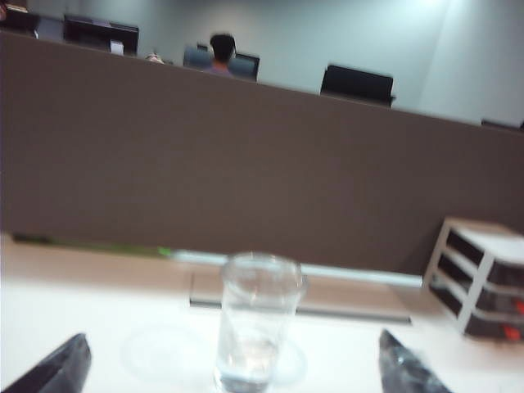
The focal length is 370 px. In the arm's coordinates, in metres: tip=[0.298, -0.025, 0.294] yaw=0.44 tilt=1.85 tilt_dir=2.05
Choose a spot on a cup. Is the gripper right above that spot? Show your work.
Cup: at (257, 323)
Where the gripper would land: below the image
Gap right in the image ≈ 0.021 m
Gap up in the image ≈ 0.254 m
Image right, in the arm's axes = (cos(yaw), sin(yaw)) = (cos(0.44), sin(0.44)) = (0.905, 0.426)
Image up, in the arm's axes = (-sin(yaw), cos(yaw)) = (-0.426, 0.905)
Move = gap right × image right + gap up × image up = 0.021 × (0.905, 0.426) + 0.254 × (-0.426, 0.905) = (-0.089, 0.239) m
New position = tip + move = (0.298, -0.025) + (-0.089, 0.239) = (0.209, 0.214) m
Length of the move = √((-0.089)² + 0.239²) = 0.255 m
Lined up (within 0.02 m)? 0.255 ≥ 0.02, so no
